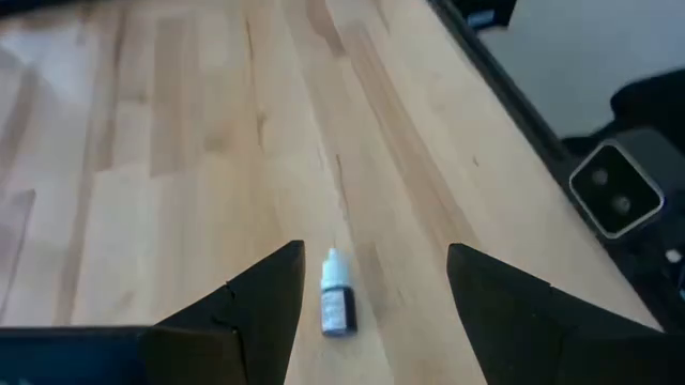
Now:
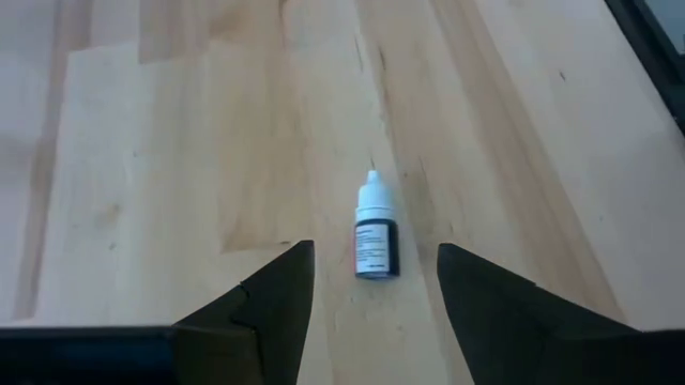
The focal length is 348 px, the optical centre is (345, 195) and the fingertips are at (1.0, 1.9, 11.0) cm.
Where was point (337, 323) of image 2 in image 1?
[311, 375]
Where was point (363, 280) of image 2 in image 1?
[329, 338]
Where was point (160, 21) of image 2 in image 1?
[166, 143]
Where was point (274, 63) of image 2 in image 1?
[255, 169]
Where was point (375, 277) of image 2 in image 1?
[337, 334]
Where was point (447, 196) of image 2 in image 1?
[394, 264]
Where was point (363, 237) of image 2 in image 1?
[326, 302]
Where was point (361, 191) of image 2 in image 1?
[324, 265]
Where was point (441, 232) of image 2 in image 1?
[391, 295]
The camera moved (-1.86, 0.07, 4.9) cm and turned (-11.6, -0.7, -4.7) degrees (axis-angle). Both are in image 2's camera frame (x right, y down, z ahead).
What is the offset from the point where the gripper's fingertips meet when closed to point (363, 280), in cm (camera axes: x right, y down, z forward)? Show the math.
Match in image 1: (329, 338)
Lens distortion: small
Corrected for the turn = (329, 338) rotated by (11.6, 0.7, 4.7) degrees = (326, 260)
Parallax in x = 326 − 363 = -37 px
Pixels from centre = 326 − 345 = -19 px
Depth = (focal length × move right − pixels from centre × move ahead) / parallax = (348 × (-1.86) − (-19) × 4.9) / (-37) = (-647.28 − (-93.1)) / (-37) = -554.18 / (-37) = 15.0 cm
Right of the camera = (x − centre x) × depth / focal length = (363 − 345) × 15.0 / 348 = 0.8 cm
Down from the camera = (y − centre y) × depth / focal length = (280 − 195) × 15.0 / 348 = 3.7 cm
Offset = (right, down, depth) − fingertips = (0.8, 3.7, 15.0) − (1.0, 1.9, 11.0) = (-0.2, 1.8, 4.0) cm
Between the fingers? no
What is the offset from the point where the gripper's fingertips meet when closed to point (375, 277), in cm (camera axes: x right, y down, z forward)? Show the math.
Match in image 1: (337, 334)
Lens distortion: small
Corrected for the turn = (337, 334) rotated by (11.6, 0.7, 4.7) degrees = (334, 257)
Parallax in x = 334 − 375 = -41 px
Pixels from centre = 334 − 345 = -11 px
Depth = (focal length × move right − pixels from centre × move ahead) / parallax = (348 × (-1.86) − (-11) × 4.9) / (-41) = (-647.28 − (-53.9)) / (-41) = -593.38 / (-41) = 14.5 cm
Right of the camera = (x − centre x) × depth / focal length = (375 − 345) × 14.5 / 348 = 1.2 cm
Down from the camera = (y − centre y) × depth / focal length = (277 − 195) × 14.5 / 348 = 3.4 cm
Offset = (right, down, depth) − fingertips = (1.2, 3.4, 14.5) − (1.0, 1.9, 11.0) = (0.2, 1.5, 3.5) cm
Between the fingers? no
